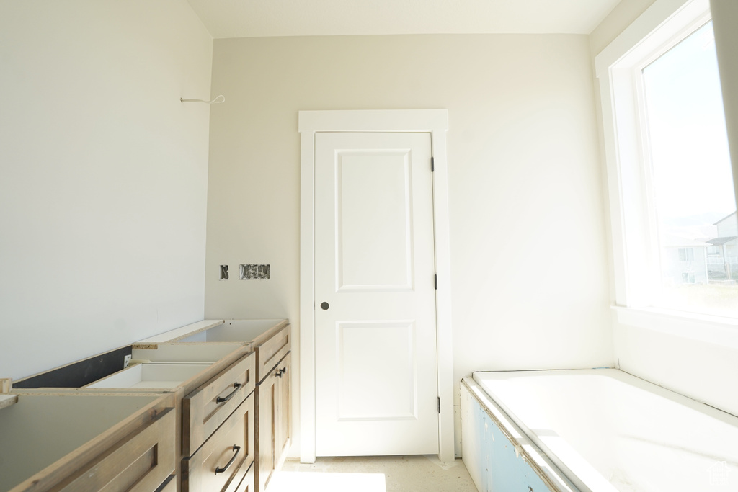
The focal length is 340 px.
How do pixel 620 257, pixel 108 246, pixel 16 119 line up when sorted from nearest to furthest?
1. pixel 16 119
2. pixel 108 246
3. pixel 620 257

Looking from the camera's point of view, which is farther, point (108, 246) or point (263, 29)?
point (263, 29)

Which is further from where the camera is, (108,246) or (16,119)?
(108,246)

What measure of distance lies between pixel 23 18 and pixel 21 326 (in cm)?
95

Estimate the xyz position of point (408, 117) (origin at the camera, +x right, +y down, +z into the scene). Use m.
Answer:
(0.25, -0.83, 2.20)

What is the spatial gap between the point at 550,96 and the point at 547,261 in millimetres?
1094

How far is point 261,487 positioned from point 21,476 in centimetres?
98

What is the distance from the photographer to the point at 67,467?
61cm

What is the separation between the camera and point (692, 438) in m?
1.41

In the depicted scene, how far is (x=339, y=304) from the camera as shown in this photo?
2125 mm

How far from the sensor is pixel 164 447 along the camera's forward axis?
875 millimetres

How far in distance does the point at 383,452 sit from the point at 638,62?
111 inches

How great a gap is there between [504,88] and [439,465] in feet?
7.87

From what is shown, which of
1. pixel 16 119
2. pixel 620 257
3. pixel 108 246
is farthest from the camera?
pixel 620 257

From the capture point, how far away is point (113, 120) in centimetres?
140

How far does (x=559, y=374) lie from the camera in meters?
2.03

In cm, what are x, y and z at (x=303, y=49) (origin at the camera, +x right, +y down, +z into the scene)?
(-43, -131, 226)

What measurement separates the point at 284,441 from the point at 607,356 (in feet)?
6.69

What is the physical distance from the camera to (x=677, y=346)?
5.68 ft

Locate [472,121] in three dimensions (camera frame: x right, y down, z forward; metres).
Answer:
(0.68, -0.82, 2.23)

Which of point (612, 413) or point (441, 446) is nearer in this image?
point (612, 413)

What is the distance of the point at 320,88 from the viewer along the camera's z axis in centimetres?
224

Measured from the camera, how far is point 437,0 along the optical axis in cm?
196
